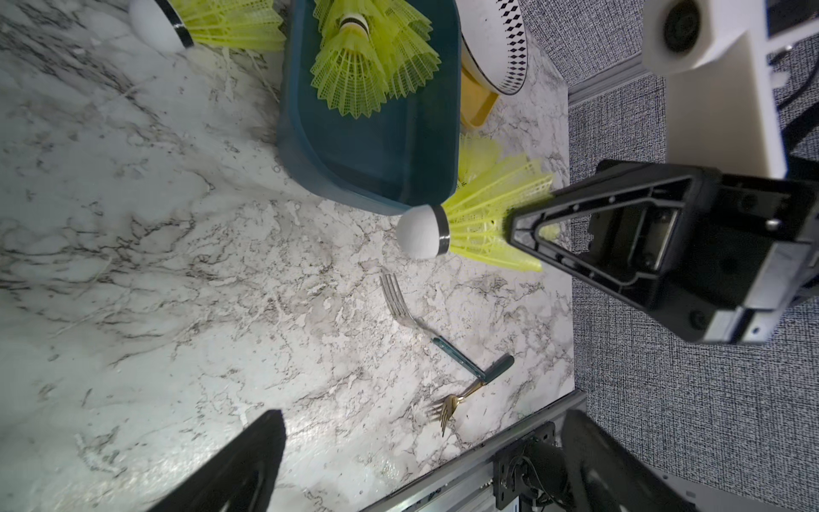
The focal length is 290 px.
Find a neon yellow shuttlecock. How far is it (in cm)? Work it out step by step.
Location: (348, 70)
Edge pixels: (312, 81), (378, 58)
Size in the image = sqrt((378 - 312)^2 + (81 - 58)^2) = 70 px
Physical size: about 5.9 cm
Distance from the camera = focal length * physical size / size in the image = 290 * 5.9 / 70 = 24.4 cm
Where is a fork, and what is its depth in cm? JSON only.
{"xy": [442, 411], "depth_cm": 34.7}
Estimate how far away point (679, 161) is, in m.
0.144
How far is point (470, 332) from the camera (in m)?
0.393
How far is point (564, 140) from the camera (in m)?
0.682
